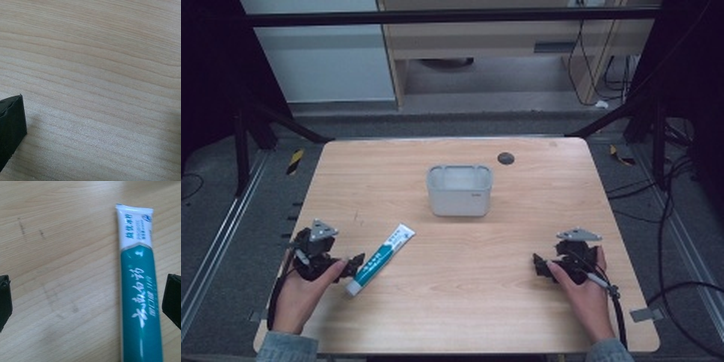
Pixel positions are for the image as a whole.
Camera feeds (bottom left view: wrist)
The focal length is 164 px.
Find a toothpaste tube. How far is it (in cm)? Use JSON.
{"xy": [137, 294], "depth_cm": 13.9}
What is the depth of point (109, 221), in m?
0.21
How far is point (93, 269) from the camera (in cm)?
17.7
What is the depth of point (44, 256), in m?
0.19
